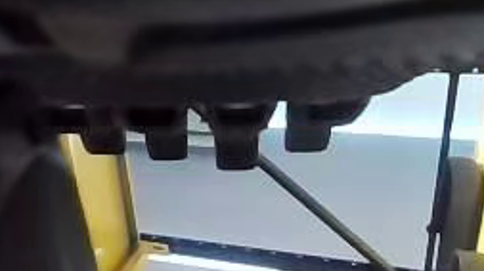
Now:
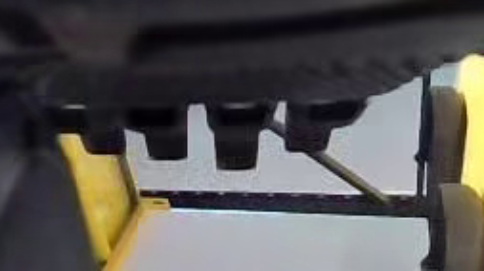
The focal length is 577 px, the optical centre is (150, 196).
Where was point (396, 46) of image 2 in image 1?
on the gripper
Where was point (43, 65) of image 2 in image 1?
on the gripper
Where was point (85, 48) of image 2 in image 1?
on the gripper
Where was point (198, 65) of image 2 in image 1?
on the gripper
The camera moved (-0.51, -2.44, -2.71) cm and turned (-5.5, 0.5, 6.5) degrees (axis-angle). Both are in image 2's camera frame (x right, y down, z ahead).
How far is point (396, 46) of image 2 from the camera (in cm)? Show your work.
Match in image 1: it moves with the camera, so can't triangulate
Estimated depth ~ 5.8 cm
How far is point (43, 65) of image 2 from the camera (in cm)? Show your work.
Match in image 1: it moves with the camera, so can't triangulate
Estimated depth ~ 5.7 cm
